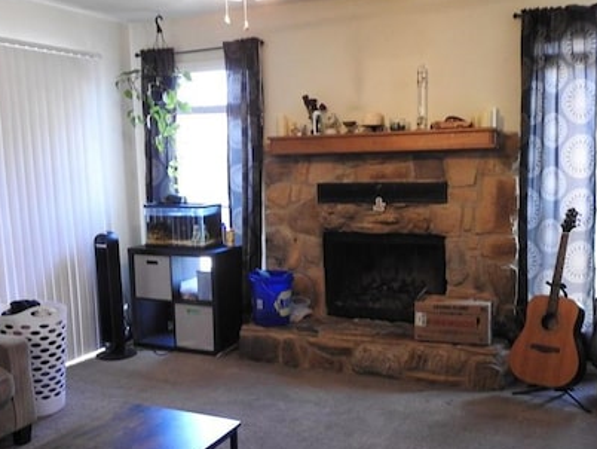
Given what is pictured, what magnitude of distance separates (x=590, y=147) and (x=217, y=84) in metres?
2.61

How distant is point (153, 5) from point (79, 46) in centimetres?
63

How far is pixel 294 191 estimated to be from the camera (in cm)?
454

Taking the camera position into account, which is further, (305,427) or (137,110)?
(137,110)

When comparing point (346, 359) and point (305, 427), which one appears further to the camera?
point (346, 359)

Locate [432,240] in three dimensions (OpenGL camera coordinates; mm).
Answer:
(873, -105, -4184)

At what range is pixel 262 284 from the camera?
4.40 meters

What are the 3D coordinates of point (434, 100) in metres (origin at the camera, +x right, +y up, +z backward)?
(0.87, 0.79, -4.20)

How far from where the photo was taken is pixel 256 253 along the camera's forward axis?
15.3 ft

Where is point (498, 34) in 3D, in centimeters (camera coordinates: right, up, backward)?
(122, 115, -402)

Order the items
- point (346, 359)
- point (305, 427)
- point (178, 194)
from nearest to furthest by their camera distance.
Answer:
point (305, 427) → point (346, 359) → point (178, 194)

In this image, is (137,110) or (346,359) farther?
(137,110)

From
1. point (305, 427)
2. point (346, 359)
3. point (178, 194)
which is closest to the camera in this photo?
point (305, 427)

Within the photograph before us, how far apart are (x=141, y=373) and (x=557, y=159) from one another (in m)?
2.90

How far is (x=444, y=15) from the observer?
4.13 metres

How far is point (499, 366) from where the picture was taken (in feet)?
12.1

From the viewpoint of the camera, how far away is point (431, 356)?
3.82m

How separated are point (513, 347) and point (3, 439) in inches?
110

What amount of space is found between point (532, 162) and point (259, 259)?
1.96 m

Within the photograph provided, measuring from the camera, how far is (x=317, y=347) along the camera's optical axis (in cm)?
412

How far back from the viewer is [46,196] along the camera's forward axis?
425cm

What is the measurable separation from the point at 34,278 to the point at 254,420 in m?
1.85

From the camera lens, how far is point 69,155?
4.43 metres
